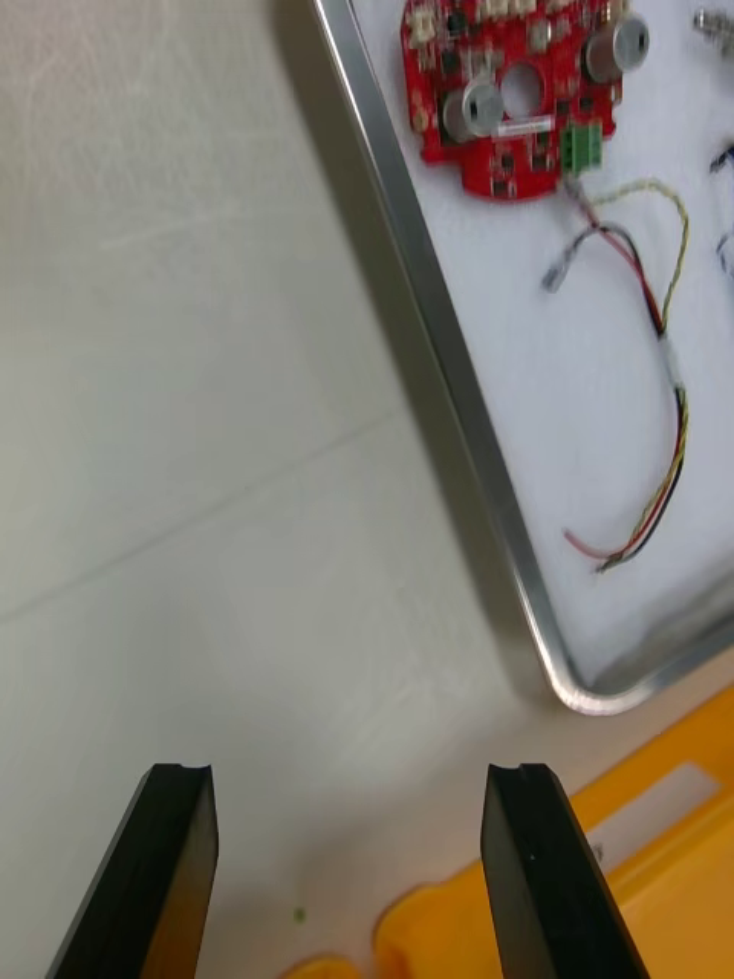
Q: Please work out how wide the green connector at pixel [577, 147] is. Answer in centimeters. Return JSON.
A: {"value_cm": 1.6}
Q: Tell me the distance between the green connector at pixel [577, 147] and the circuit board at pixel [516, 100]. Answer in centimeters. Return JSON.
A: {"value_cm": 3.0}
